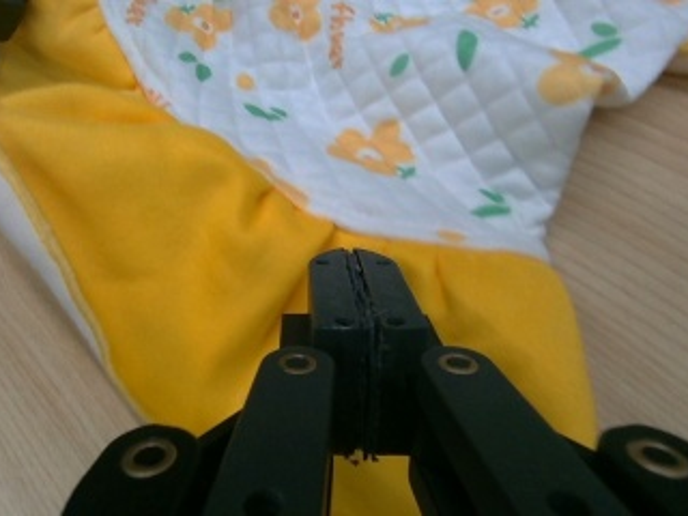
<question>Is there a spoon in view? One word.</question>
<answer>No</answer>
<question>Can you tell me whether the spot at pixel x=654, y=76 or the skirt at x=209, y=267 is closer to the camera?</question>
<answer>The skirt at x=209, y=267.</answer>
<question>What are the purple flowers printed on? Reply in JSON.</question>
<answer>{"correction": "the flowers are orange, not purple", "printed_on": "white quilted fabric"}</answer>
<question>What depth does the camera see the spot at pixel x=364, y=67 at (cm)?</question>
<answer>16.4 cm.</answer>
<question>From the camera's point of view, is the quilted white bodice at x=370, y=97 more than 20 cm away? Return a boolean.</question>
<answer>False</answer>
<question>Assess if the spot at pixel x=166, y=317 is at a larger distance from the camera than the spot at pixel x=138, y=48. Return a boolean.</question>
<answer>False</answer>
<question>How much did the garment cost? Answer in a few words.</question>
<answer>Can't tell from the photo.</answer>
